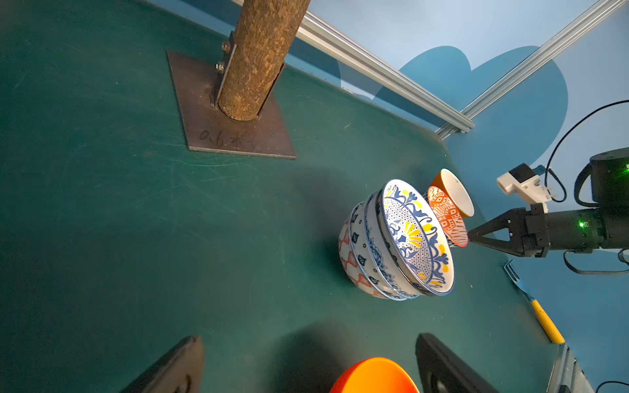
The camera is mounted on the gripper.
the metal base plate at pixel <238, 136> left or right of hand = left
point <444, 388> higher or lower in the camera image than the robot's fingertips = lower
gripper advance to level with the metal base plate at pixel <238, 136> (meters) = 0.214
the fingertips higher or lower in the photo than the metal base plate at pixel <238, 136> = lower
